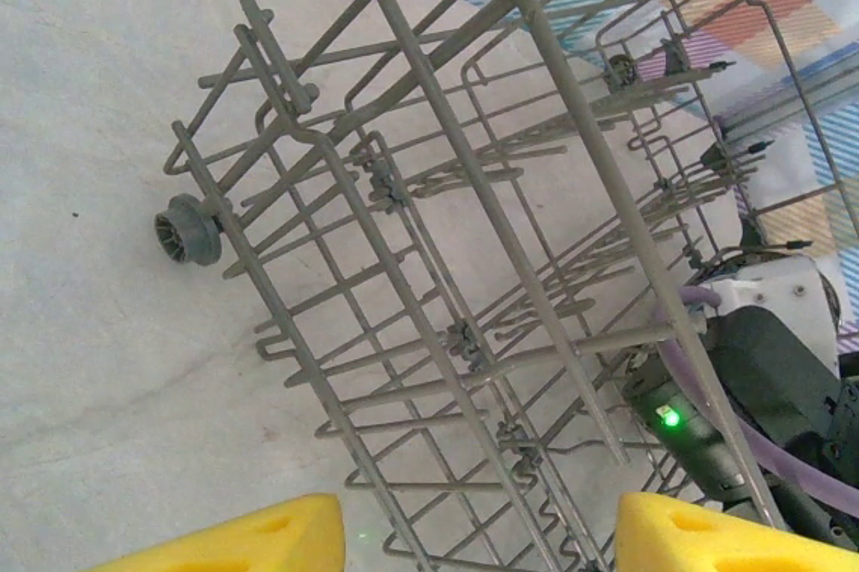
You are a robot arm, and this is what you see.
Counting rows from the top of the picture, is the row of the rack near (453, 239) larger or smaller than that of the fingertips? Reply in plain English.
The row number is smaller for the rack near (453, 239).
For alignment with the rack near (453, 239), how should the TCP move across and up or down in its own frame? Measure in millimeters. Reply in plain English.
It's 15 millimetres to the left and 76 millimetres down.
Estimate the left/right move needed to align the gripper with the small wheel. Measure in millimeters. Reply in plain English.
It's 132 millimetres to the left.
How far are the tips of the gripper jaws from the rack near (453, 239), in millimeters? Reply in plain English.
The rack is 346 millimetres away.
